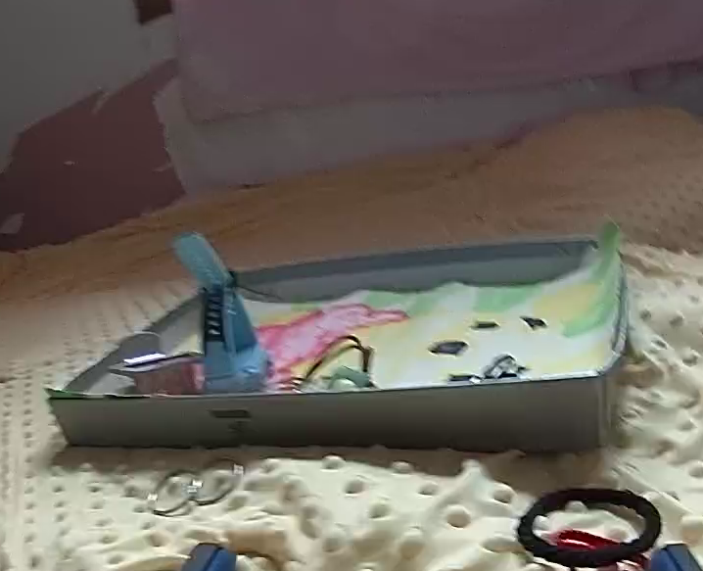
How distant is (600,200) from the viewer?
66.3 cm

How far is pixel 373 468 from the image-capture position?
0.241 metres

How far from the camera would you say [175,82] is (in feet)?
4.455

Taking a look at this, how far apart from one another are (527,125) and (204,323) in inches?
38.27

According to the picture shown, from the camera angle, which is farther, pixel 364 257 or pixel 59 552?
pixel 364 257

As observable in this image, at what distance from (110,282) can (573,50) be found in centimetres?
98.4

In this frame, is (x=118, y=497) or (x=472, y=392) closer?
(x=472, y=392)

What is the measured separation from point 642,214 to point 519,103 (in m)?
0.643

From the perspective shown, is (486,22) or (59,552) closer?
(59,552)

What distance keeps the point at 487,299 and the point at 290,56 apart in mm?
989

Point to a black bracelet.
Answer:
(587, 514)

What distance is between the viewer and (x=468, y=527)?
0.649ft

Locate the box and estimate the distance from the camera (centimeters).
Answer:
(333, 416), 26.8 centimeters

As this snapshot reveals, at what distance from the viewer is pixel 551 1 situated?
1.055 m

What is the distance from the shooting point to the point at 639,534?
183 millimetres

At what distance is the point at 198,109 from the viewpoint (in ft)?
4.425

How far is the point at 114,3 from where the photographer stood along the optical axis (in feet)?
4.340

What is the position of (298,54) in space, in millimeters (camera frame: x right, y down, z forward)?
(-126, -504, 1242)

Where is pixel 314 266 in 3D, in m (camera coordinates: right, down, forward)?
(-0.033, -0.017, 0.542)
